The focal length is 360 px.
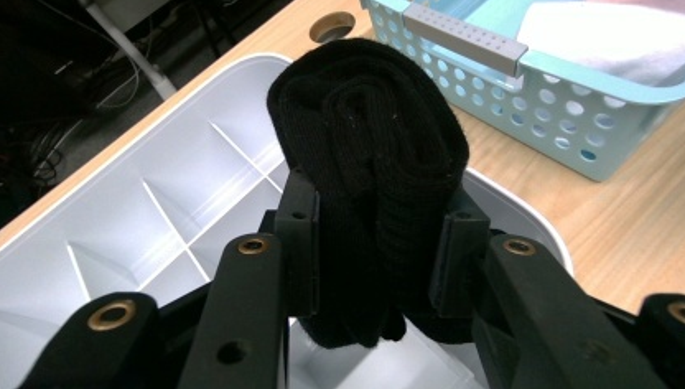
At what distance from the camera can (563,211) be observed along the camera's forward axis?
8.33 inches

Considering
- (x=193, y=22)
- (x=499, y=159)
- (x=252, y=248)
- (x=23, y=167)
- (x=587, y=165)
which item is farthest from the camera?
(x=193, y=22)

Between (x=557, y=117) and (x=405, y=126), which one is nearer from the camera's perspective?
(x=405, y=126)

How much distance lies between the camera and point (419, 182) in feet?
0.27

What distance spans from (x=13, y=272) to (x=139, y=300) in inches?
9.37

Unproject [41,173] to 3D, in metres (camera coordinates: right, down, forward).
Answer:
(-1.315, -0.090, 1.549)

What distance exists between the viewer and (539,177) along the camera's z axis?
22.6 centimetres

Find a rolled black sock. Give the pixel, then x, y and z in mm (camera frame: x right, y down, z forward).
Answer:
(372, 168), at (7, -6, 88)

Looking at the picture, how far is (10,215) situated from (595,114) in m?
1.80

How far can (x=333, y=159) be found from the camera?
0.09 meters

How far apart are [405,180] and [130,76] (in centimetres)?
208.4

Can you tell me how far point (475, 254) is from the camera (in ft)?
0.26

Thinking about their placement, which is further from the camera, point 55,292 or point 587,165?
point 55,292

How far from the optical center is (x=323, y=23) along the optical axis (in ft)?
1.22

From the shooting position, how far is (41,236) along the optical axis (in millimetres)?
223

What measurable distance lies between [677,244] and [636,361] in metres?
0.20

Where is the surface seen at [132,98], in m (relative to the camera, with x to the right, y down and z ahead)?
(-0.991, -0.455, 1.673)

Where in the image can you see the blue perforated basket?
[560,111]

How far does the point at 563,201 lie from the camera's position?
8.44 inches
